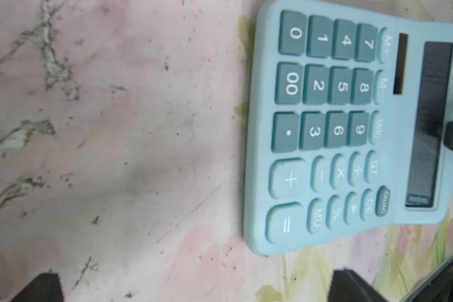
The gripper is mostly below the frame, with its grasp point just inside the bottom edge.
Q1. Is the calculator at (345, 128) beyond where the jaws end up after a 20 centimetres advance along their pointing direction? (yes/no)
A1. no

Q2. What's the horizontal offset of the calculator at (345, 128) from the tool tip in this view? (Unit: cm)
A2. right: 7.9

